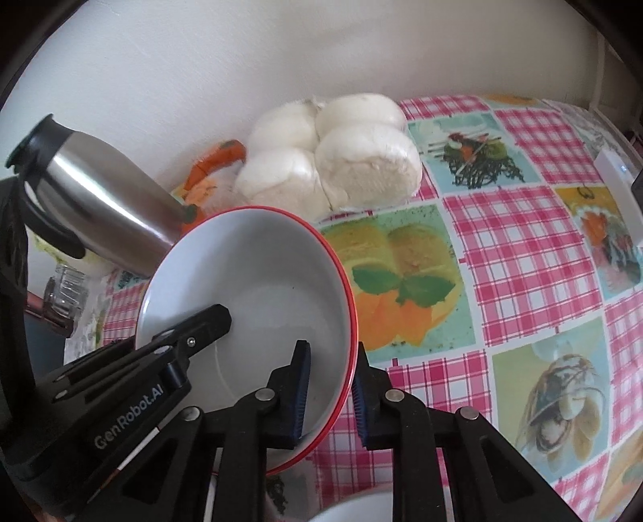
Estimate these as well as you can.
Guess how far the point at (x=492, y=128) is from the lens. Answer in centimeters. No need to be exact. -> 19 cm.
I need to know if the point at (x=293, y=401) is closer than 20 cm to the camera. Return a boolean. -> True
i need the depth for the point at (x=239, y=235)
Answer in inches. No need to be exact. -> 5 in.
